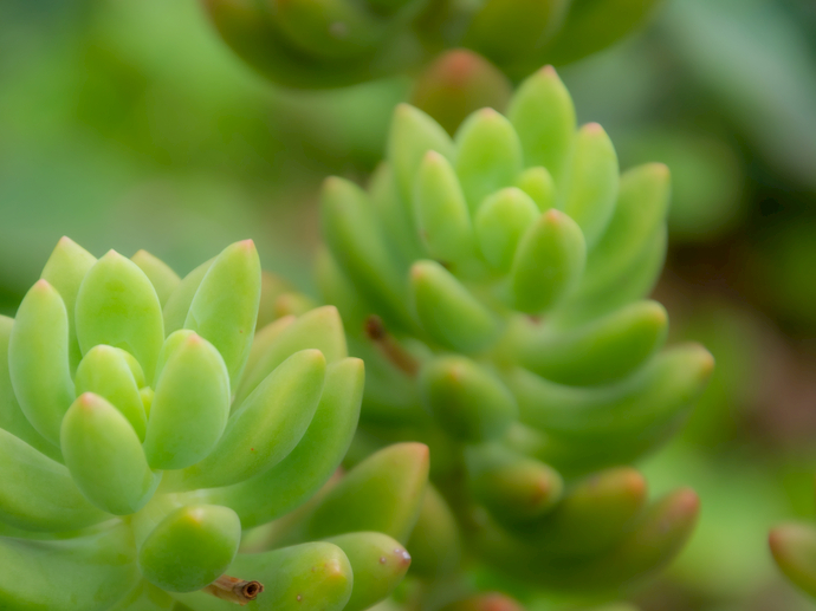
[request] what is distance of the surface at (306, 383) to the camera
Answer in inches. Return JSON.
[reply] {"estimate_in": 6}
[request] Which is farther away in this picture, the surface at (432, 13) or the surface at (317, 578)? Return JSON.
[reply] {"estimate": "surface at (432, 13)"}
[request] What distance separates the green succulent rosette at (516, 337) from the camera in inches? Return JSON.
[reply] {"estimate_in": 7}
[request] Depth of the surface at (634, 271) from the viewer in inches? Return JSON.
[reply] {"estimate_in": 7}
